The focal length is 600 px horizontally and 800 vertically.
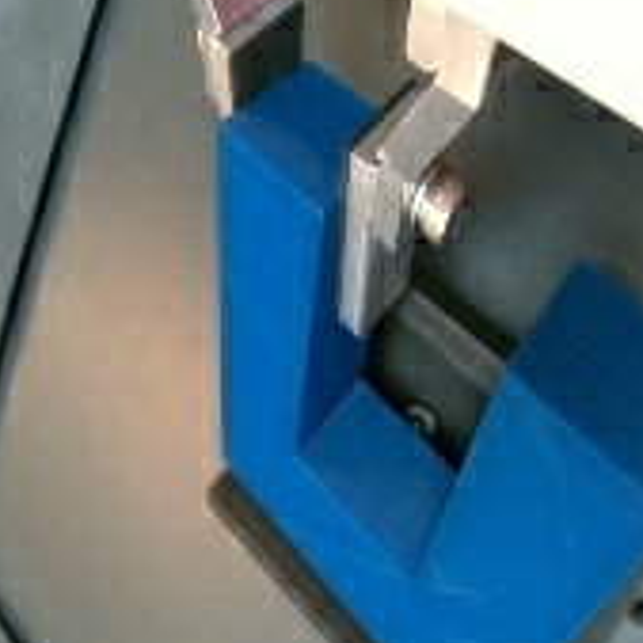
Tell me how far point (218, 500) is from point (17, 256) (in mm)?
156

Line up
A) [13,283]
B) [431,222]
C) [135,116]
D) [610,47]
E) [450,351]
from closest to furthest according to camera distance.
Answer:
[610,47] → [431,222] → [450,351] → [135,116] → [13,283]

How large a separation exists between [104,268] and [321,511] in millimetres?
158

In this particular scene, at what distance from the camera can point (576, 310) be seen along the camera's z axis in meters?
0.111

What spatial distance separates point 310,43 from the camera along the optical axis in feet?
0.739

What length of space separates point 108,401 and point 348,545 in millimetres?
154

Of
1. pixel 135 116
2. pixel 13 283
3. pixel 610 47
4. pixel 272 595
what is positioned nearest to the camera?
pixel 610 47

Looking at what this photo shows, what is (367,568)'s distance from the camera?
0.157 meters

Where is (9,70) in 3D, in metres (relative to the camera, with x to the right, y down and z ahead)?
(-0.139, -0.084, 0.258)

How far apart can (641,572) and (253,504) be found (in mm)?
120

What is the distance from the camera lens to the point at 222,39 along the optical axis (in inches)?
5.00

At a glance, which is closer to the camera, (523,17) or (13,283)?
(523,17)

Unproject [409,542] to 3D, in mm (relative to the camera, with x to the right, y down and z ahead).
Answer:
(22, 43, 153)

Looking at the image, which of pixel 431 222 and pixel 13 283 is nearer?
pixel 431 222

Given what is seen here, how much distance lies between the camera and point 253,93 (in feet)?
0.440

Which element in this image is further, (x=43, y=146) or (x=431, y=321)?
(x=43, y=146)

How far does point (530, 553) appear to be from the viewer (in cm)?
11.2

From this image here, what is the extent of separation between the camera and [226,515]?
0.199 metres

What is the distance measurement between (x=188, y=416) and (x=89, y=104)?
0.120 m

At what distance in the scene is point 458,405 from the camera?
0.195 meters

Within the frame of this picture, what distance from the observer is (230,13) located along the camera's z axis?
0.127m

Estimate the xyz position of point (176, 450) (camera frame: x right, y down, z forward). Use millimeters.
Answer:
(-63, 42, 253)

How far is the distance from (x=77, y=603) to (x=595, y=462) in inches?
10.31
